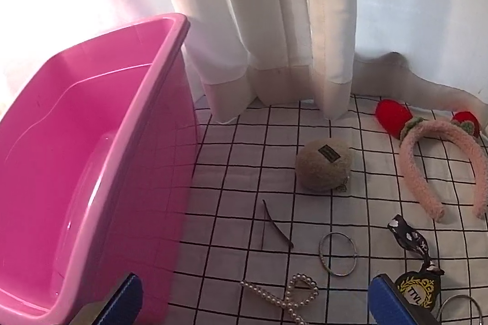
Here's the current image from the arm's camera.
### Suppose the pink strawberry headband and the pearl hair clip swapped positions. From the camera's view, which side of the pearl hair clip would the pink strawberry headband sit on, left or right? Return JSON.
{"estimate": "left"}

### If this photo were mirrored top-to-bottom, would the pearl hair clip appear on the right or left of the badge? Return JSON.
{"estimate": "left"}

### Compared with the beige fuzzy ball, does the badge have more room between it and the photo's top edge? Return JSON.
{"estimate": "yes"}

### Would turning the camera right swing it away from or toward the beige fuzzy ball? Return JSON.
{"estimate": "toward"}

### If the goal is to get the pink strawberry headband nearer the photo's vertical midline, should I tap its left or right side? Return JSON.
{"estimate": "right"}

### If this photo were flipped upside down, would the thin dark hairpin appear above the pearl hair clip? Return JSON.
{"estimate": "no"}

